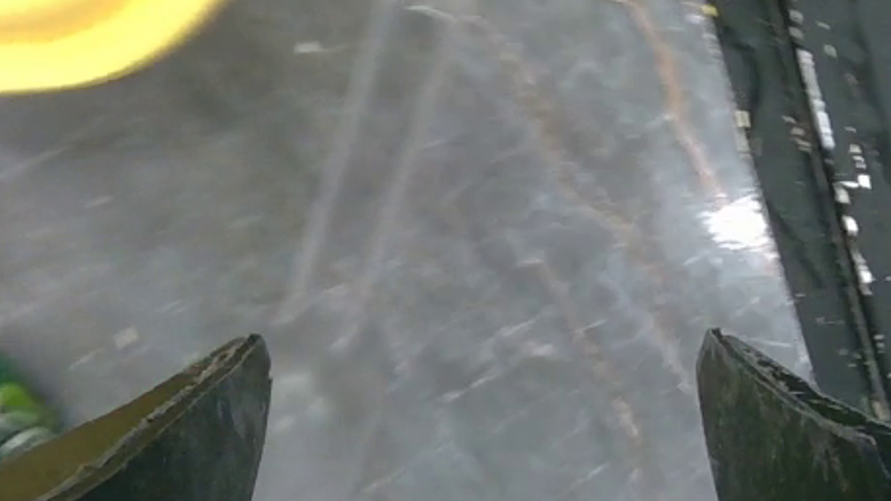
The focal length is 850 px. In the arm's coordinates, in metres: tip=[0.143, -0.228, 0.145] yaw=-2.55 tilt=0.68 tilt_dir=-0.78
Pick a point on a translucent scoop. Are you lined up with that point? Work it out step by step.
Translucent scoop: pixel (328, 347)
Going straight down, the gripper lands at: (554, 220)
Offset right in the image ≈ -0.080 m
Offset up in the image ≈ -0.047 m
Image right, in the arm's axes = (cos(yaw), sin(yaw)) = (cos(-2.55), sin(-2.55)) = (-0.830, -0.558)
Image up, in the arm's axes = (-sin(yaw), cos(yaw)) = (0.558, -0.830)
Move = offset right · image right + offset up · image up = -0.080 · (-0.830, -0.558) + (-0.047) · (0.558, -0.830) = (0.040, 0.084) m
New position = tip + move = (0.143, -0.228) + (0.040, 0.084) = (0.183, -0.144) m
Distance to move = √(0.040² + 0.084²) = 0.093 m
Lined up (within 0.02 m)? 0.093 ≥ 0.02, so no
